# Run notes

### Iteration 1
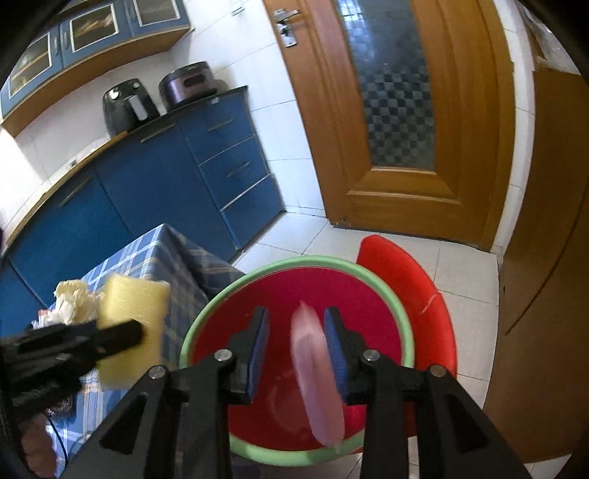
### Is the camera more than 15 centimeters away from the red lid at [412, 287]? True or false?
True


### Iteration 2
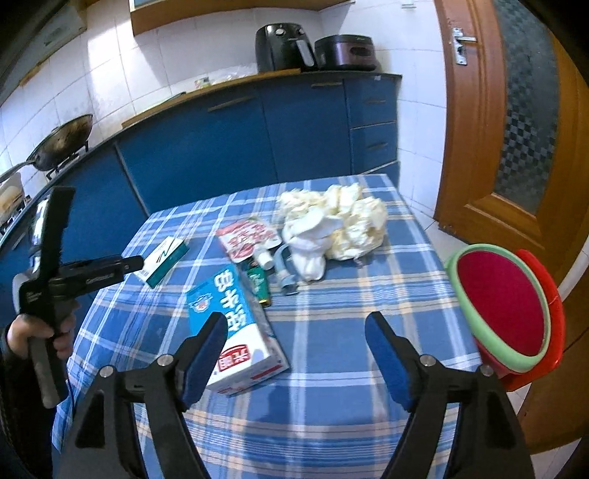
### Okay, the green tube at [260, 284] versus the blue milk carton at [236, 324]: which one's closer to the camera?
blue milk carton

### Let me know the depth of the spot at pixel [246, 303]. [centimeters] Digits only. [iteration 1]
30.2

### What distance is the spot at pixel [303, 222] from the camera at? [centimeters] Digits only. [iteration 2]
22.1

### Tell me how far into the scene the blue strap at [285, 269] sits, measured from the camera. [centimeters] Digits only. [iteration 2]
24.4

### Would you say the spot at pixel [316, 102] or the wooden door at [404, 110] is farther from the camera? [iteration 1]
spot at pixel [316, 102]

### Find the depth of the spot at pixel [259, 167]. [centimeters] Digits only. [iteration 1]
111.2

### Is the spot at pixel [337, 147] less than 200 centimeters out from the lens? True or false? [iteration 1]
True

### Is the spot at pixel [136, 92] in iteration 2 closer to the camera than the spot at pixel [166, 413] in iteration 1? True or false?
False

